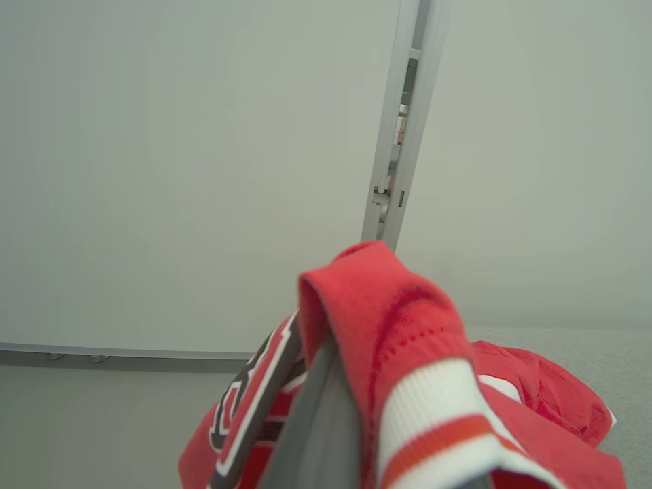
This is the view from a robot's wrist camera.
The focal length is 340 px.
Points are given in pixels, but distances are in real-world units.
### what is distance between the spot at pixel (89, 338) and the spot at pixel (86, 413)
Around 147 mm.

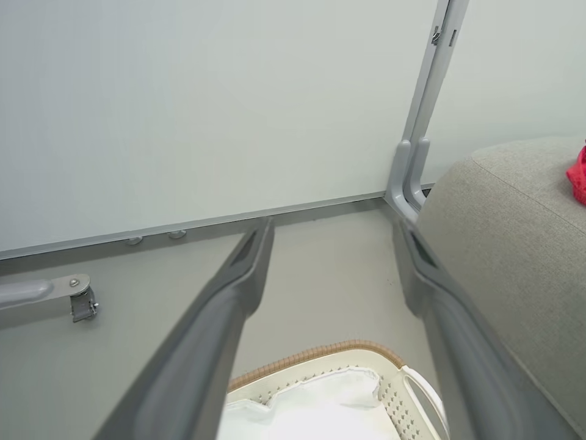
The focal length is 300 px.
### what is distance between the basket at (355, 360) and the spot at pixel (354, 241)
Around 391 mm.

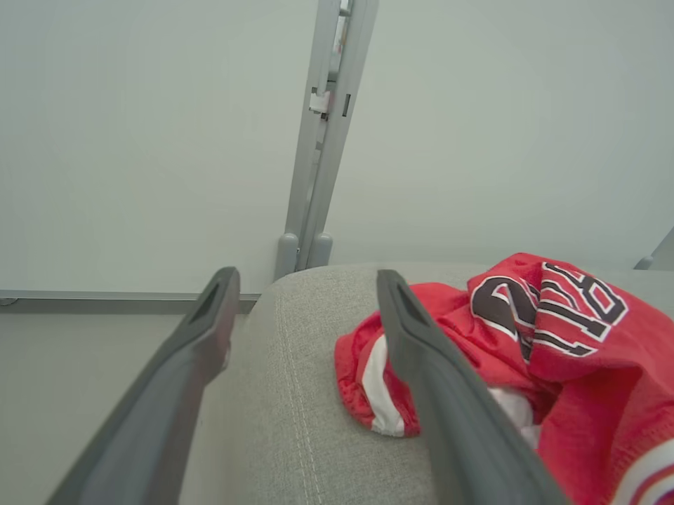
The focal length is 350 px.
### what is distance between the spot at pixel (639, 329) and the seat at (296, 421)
Around 226 mm.

